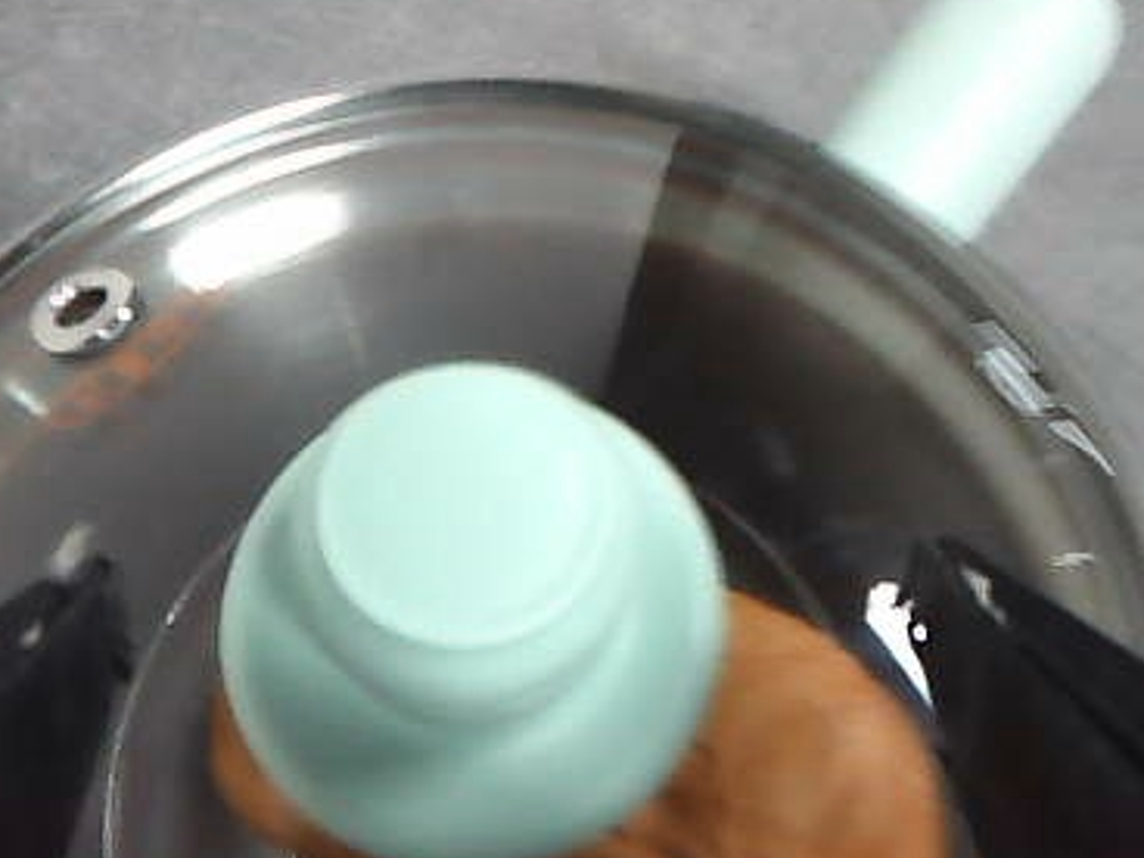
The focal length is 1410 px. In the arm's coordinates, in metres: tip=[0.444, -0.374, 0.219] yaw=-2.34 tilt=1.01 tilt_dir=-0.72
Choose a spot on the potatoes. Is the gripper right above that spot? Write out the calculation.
Potatoes: at (747, 844)
Going straight down, the gripper lands at: (532, 592)
Gap right in the picture ≈ 0.020 m
Gap up in the picture ≈ -0.012 m
Picture right, in the arm's axes = (cos(yaw), sin(yaw)) = (cos(-2.34), sin(-2.34)) = (-0.696, -0.718)
Picture up, in the arm's axes = (-sin(yaw), cos(yaw)) = (0.718, -0.696)
Move = gap right * picture right + gap up * picture up = 0.020 * (-0.696, -0.718) + (-0.012) * (0.718, -0.696) = (-0.023, -0.006) m
New position = tip + move = (0.444, -0.374) + (-0.023, -0.006) = (0.421, -0.380) m
Distance to move = sqrt((-0.023)^2 + (-0.006)^2) = 0.024 m
Lined up (within 0.02 m)? 0.024 >= 0.02, so no
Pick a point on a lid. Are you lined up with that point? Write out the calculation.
Lid: at (284, 318)
Going straight down, the gripper lands at: (532, 592)
Gap right in the picture ≈ -0.035 m
Gap up in the picture ≈ 0.055 m
Picture right, in the arm's axes = (cos(yaw), sin(yaw)) = (cos(-2.34), sin(-2.34)) = (-0.696, -0.718)
Picture up, in the arm's axes = (-sin(yaw), cos(yaw)) = (0.718, -0.696)
Move = gap right * picture right + gap up * picture up = -0.035 * (-0.696, -0.718) + 0.055 * (0.718, -0.696) = (0.064, -0.013) m
New position = tip + move = (0.444, -0.374) + (0.064, -0.013) = (0.508, -0.387) m
Distance to move = sqrt(0.064^2 + (-0.013)^2) = 0.065 m
Lined up (within 0.02 m)? 0.065 >= 0.02, so no
